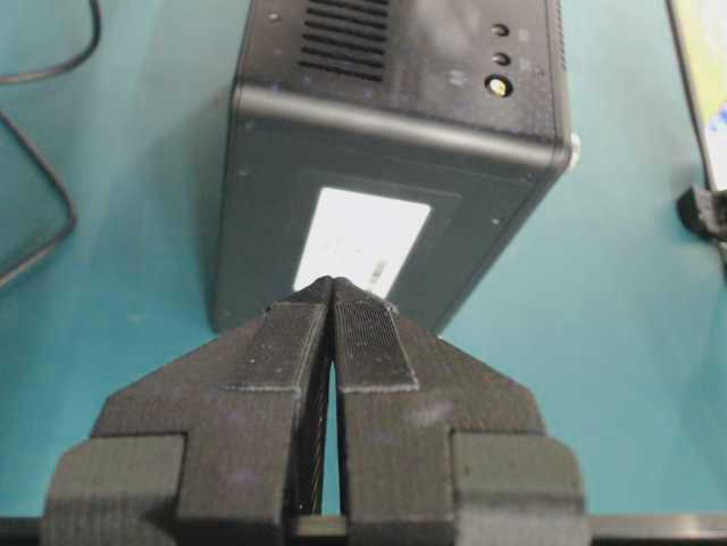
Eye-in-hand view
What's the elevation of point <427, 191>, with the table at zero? Around 16.5 centimeters
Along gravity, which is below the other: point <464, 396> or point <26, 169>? Point <26, 169>
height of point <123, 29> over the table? Around 0.0 centimeters
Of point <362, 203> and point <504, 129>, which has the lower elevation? Point <362, 203>
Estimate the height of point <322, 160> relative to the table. Around 17.1 centimeters
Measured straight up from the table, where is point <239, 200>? Around 13.9 centimeters
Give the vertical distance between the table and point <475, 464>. Around 31.4 centimeters
